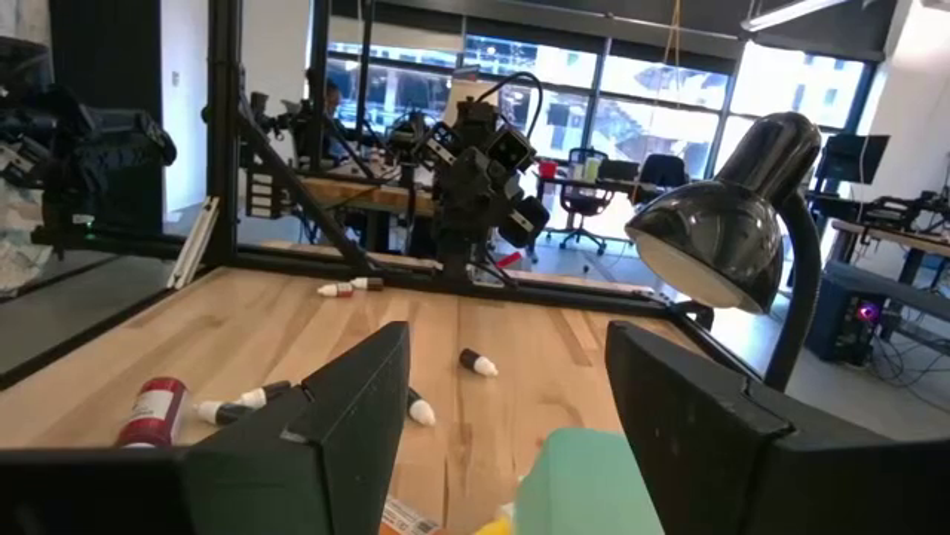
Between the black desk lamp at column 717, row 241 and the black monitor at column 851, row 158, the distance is 429.4 cm.
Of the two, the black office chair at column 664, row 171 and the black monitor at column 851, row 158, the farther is the black office chair.
